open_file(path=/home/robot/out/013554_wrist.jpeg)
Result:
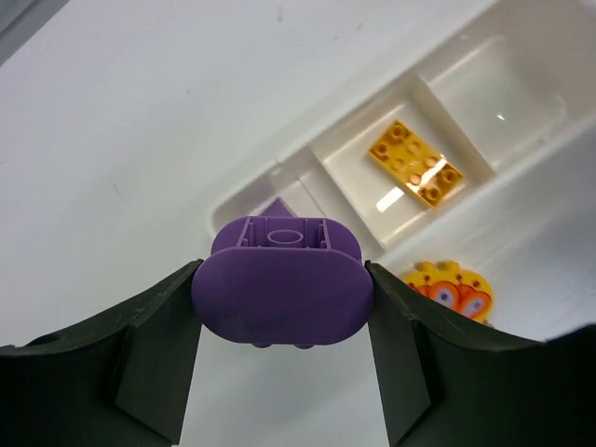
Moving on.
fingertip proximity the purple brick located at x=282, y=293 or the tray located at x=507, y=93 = The purple brick
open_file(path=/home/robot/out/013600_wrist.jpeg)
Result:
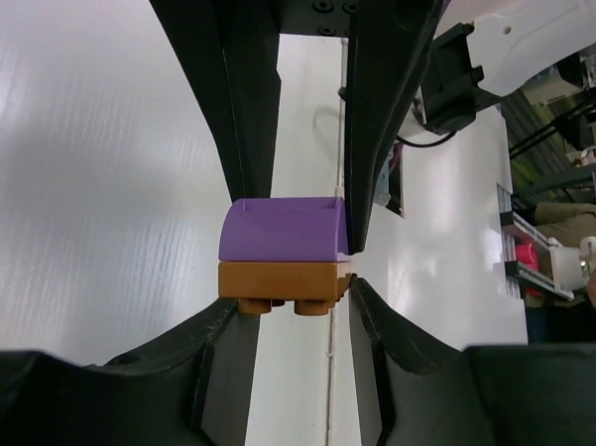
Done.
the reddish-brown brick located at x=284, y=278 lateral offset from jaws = 0.3 cm left
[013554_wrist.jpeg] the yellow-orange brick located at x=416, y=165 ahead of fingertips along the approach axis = 11.3 cm
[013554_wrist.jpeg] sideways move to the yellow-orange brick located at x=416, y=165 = 8.8 cm right
